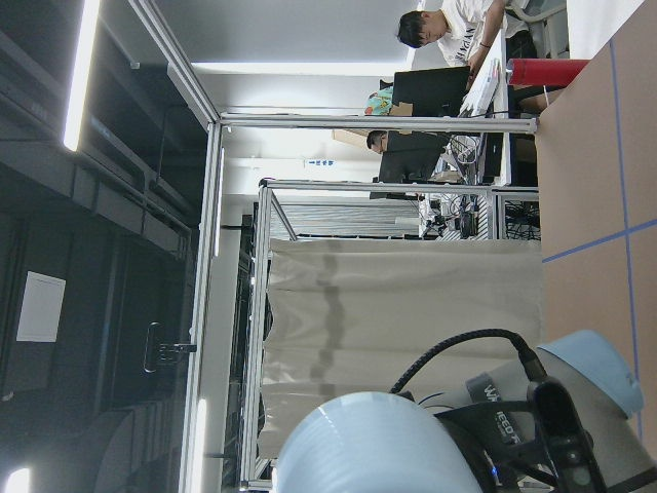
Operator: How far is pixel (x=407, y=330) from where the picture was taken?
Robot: 183.2cm.
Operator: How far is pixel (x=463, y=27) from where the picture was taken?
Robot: 266.3cm.
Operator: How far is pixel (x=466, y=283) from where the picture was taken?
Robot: 185.0cm.
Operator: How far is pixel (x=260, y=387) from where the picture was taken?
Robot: 180.5cm.
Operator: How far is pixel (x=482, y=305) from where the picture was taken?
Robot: 183.5cm.
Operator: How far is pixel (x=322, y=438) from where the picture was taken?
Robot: 24.5cm.
